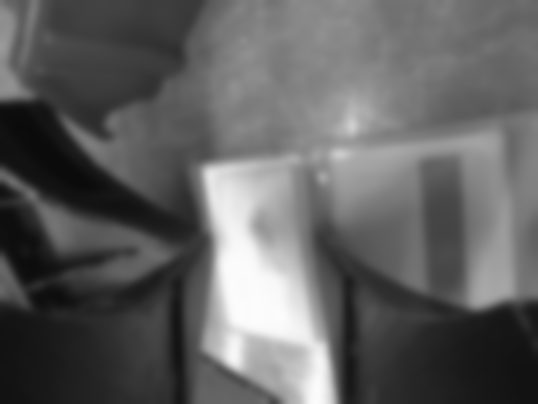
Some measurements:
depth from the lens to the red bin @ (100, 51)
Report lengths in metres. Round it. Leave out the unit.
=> 0.14
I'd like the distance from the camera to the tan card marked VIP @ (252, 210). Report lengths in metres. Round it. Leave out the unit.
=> 0.17
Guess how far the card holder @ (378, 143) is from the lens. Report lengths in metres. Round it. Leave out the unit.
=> 0.13
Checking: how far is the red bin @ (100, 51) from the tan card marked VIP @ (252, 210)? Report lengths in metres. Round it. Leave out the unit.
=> 0.10
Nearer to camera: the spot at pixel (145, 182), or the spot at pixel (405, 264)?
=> spot at pixel (405, 264)
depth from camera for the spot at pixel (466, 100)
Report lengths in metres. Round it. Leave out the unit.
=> 0.12
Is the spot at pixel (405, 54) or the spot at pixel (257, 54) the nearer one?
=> spot at pixel (405, 54)
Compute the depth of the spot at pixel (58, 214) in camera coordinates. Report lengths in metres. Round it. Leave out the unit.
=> 0.15
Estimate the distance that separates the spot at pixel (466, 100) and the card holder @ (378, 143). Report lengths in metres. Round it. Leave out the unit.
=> 0.03
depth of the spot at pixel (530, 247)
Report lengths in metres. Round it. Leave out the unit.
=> 0.11
